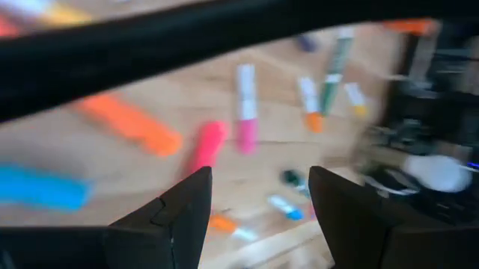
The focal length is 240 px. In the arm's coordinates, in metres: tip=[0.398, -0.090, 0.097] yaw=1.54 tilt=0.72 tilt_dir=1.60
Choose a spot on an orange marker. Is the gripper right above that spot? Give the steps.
Orange marker: pixel (132, 125)
Where the gripper would land: (170, 134)
Offset right in the picture ≈ -0.025 m
Offset up in the picture ≈ 0.012 m
Picture right, in the arm's axes = (cos(yaw), sin(yaw)) = (cos(1.54), sin(1.54)) = (0.031, 1.000)
Picture up, in the arm's axes = (-sin(yaw), cos(yaw)) = (-1.000, 0.031)
Move = offset right * picture right + offset up * picture up = -0.025 * (0.031, 1.000) + 0.012 * (-1.000, 0.031) = (-0.013, -0.025) m
New position = tip + move = (0.398, -0.090) + (-0.013, -0.025) = (0.385, -0.115) m
Length of the move = sqrt((-0.013)^2 + (-0.025)^2) = 0.028 m
Lined up (within 0.02 m)? 0.028 >= 0.02, so no
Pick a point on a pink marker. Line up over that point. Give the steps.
Pink marker: pixel (245, 112)
Where the gripper would land: (170, 134)
Offset right in the picture ≈ 0.080 m
Offset up in the picture ≈ 0.004 m
Picture right, in the arm's axes = (cos(yaw), sin(yaw)) = (cos(1.54), sin(1.54)) = (0.031, 1.000)
Picture up, in the arm's axes = (-sin(yaw), cos(yaw)) = (-1.000, 0.031)
Move = offset right * picture right + offset up * picture up = 0.080 * (0.031, 1.000) + 0.004 * (-1.000, 0.031) = (-0.002, 0.080) m
New position = tip + move = (0.398, -0.090) + (-0.002, 0.080) = (0.396, -0.010) m
Length of the move = sqrt((-0.002)^2 + 0.080^2) = 0.080 m
Already lined up (within 0.02 m)? 0.080 >= 0.02, so no
